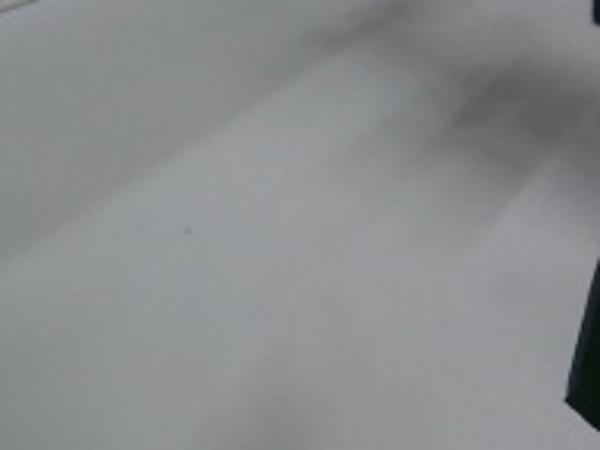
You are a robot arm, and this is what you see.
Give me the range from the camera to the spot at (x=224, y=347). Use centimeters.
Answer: The depth is 18.2cm.
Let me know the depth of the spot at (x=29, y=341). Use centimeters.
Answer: Approximately 15.9cm.
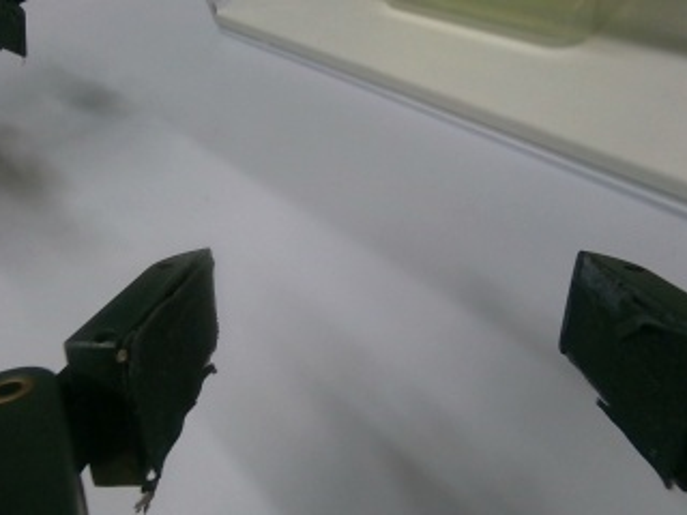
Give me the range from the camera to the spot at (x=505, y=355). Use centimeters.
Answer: The depth is 16.1cm.
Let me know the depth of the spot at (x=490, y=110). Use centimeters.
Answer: Approximately 21.7cm.
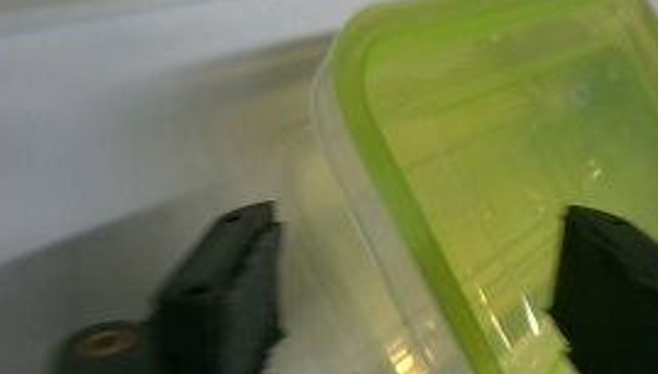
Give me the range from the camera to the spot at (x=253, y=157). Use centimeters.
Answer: The depth is 14.4cm.
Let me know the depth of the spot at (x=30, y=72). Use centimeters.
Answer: Approximately 12.4cm.
